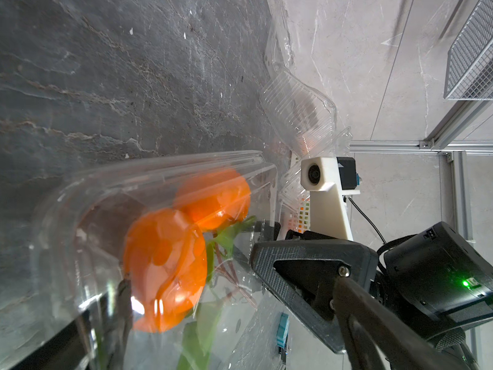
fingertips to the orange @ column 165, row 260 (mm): 40
